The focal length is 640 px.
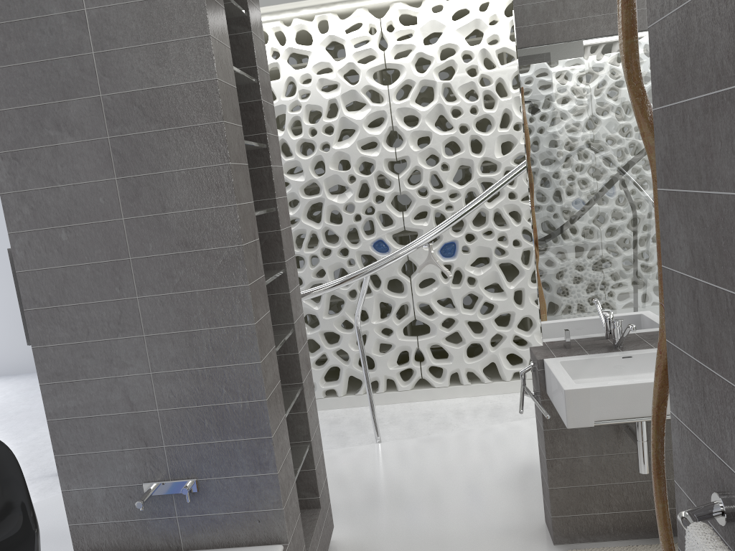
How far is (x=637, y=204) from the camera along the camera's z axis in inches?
105

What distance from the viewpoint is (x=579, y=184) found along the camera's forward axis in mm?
2668

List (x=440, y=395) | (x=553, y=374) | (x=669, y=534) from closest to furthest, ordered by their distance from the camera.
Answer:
1. (x=669, y=534)
2. (x=553, y=374)
3. (x=440, y=395)

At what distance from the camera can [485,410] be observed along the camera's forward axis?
4.84 meters

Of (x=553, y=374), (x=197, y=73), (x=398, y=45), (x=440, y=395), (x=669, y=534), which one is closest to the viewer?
(x=669, y=534)

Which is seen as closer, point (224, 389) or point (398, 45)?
point (224, 389)

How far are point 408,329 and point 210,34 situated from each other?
12.2 feet

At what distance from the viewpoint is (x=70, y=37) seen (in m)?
2.03

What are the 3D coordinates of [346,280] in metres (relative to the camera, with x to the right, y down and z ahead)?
(-0.13, 0.03, 3.79)

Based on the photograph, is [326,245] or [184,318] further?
[326,245]

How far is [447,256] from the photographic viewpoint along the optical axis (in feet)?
16.5

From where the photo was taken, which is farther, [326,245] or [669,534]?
[326,245]

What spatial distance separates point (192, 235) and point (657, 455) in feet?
4.91

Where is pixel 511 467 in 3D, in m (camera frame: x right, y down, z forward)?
(0.81, 1.08, 3.56)

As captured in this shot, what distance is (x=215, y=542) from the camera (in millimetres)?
2267

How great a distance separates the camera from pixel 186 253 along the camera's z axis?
83.1 inches

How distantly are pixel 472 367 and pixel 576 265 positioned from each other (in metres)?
2.54

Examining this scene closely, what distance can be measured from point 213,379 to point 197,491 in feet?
1.35

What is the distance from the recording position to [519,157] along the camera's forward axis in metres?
7.04

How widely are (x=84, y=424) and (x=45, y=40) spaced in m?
1.29

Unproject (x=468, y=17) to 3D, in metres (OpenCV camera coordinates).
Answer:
(0.75, -1.92, 4.75)

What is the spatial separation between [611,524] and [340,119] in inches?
133

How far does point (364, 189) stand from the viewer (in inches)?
241
